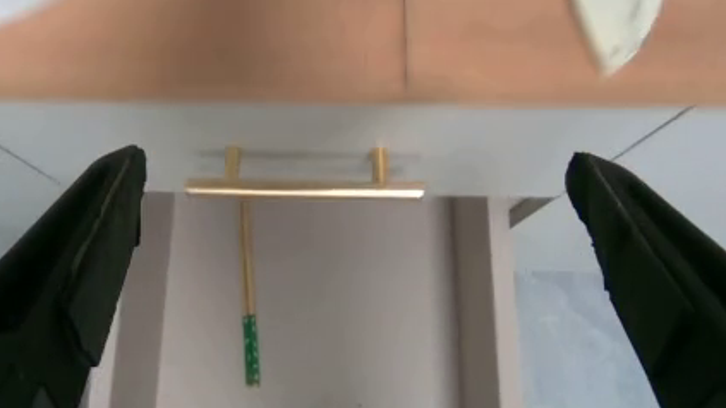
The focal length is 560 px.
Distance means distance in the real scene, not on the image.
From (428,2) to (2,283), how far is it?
240 mm

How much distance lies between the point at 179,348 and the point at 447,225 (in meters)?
0.329

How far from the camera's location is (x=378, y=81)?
26.4cm

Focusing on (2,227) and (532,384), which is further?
(532,384)

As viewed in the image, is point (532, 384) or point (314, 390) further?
point (532, 384)

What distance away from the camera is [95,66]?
0.251m

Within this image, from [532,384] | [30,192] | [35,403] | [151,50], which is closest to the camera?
[35,403]

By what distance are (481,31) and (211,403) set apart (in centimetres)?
47.8

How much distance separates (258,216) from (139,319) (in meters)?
0.181

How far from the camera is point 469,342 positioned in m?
0.591

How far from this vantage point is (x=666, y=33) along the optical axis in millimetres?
287

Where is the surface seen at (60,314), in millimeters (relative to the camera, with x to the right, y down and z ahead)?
(-45, 16, 80)

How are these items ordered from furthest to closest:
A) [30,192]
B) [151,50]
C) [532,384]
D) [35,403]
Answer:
[532,384], [30,192], [151,50], [35,403]

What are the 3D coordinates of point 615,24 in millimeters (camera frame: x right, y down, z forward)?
(121, -87, 277)

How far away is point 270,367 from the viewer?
1.971 feet

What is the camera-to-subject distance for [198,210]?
0.622 m

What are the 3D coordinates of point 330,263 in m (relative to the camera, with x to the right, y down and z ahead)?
(-0.039, 0.067, 0.645)

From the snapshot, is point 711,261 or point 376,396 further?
point 376,396

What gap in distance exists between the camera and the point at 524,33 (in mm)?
276

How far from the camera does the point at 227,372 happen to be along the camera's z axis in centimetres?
59.4

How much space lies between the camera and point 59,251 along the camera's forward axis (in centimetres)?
8.6

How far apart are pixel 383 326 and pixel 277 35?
1.409 feet

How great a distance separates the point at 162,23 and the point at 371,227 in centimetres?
43.0
